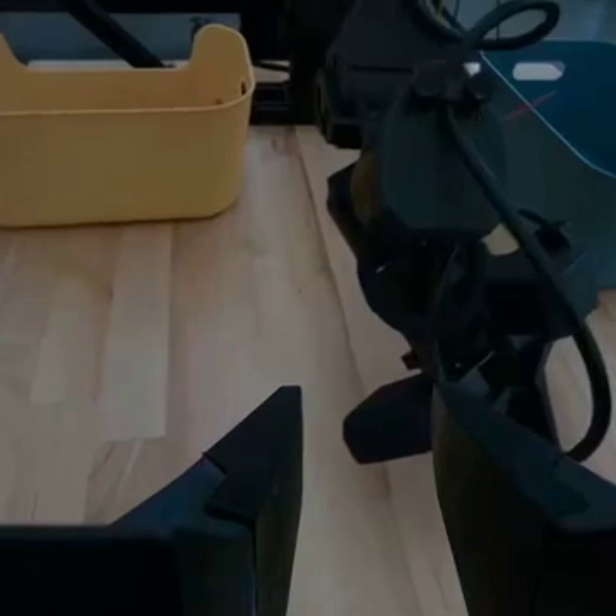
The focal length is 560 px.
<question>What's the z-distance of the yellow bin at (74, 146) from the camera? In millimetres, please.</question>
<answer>Roughly 436 millimeters</answer>
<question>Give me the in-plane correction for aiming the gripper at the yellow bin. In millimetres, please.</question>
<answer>190 millimeters to the left, 23 millimeters up</answer>
